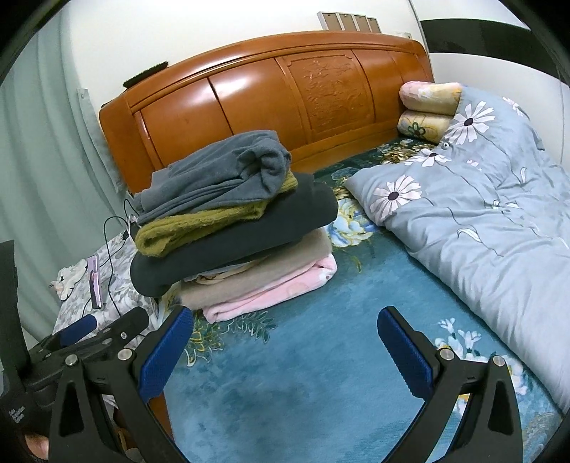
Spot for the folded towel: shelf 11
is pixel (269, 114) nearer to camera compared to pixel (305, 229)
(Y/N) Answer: N
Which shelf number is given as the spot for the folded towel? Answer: The folded towel should go on shelf 11.
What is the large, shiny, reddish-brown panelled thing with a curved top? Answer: A wooden headboard
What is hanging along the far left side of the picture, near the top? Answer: It is a pale grey-green curtain.
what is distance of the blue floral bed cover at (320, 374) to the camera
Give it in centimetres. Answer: 28.7 centimetres
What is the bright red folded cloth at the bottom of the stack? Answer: The folded cloth at the bottom of the stack is pale pink, not bright red.
